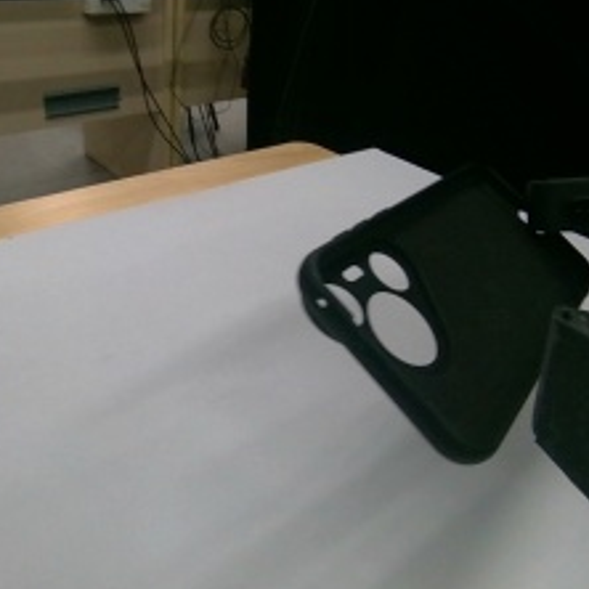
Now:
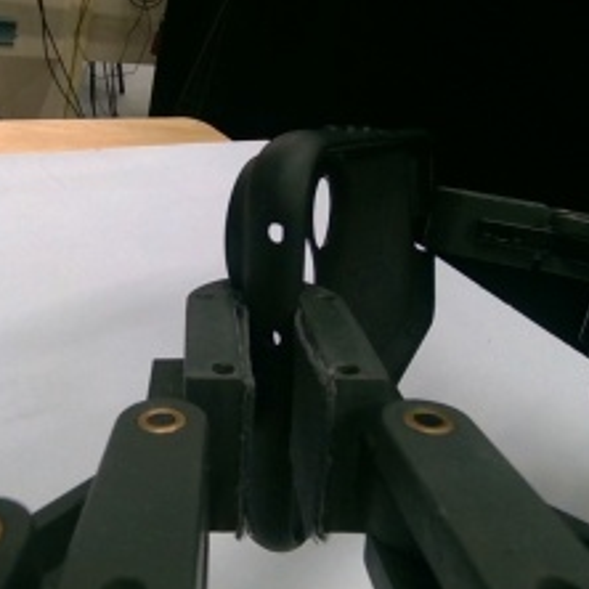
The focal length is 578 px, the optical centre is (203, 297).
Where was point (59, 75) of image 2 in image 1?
[161, 125]
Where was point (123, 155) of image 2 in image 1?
[248, 185]
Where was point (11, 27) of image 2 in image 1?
[115, 92]
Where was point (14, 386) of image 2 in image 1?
[208, 376]
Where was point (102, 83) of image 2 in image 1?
[199, 124]
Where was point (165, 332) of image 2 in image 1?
hidden
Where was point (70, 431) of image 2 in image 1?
[258, 404]
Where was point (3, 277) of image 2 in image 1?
[179, 297]
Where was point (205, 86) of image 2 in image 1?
[298, 108]
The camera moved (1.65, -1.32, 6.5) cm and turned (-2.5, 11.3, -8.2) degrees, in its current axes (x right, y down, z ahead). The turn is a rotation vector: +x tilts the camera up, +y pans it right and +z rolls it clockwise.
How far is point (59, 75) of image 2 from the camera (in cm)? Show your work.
Match in image 1: (161, 125)
Lens distortion: small
With the camera's turn undone = (161, 125) rotated by (2.5, -11.3, 8.2) degrees = (71, 79)
Shift in x = 71 − 59 = 12 px
Pixels from centre = 71 − 203 = -132 px
Depth = (focal length × move right − pixels from centre × move ahead) / shift = (578 × 1.65 − (-132) × 6.5) / 12 = (953.7 − (-858)) / 12 = 1811.7 / 12 = 151.0 cm
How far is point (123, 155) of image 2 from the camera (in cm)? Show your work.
Match in image 1: (248, 185)
Lens distortion: small
With the camera's turn undone = (248, 185) rotated by (2.5, -11.3, 8.2) degrees = (151, 158)
Shift in x = 151 − 123 = 28 px
Pixels from centre = 151 − 203 = -52 px
Depth = (focal length × move right − pixels from centre × move ahead) / shift = (578 × 1.65 − (-52) × 6.5) / 28 = (953.7 − (-338)) / 28 = 1291.7 / 28 = 46.1 cm
